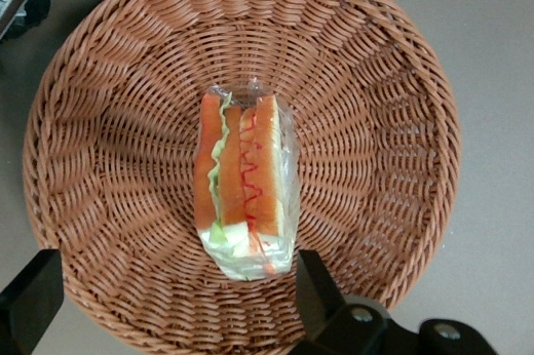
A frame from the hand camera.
Does the plastic-wrapped sandwich at <246, 189> appear to the right of the jaws? Yep.
Tell me whether the plastic-wrapped sandwich at <246, 189> needs to go down or up in the image to reach the basket at <281, 17>. up
Would the gripper's fingertips pass the basket at <281, 17> on a forward move of 0.09 meters? Nope.
Is the basket at <281, 17> positioned left of the gripper? Nope.
